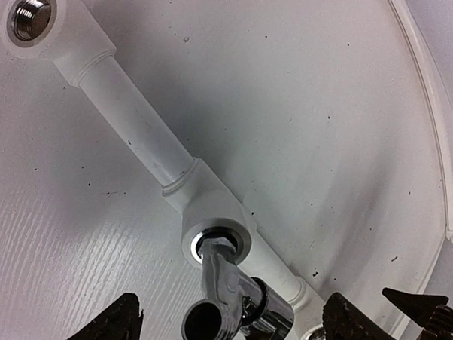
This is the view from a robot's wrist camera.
the faucet located at column 239, row 303 camera distance	0.094 m
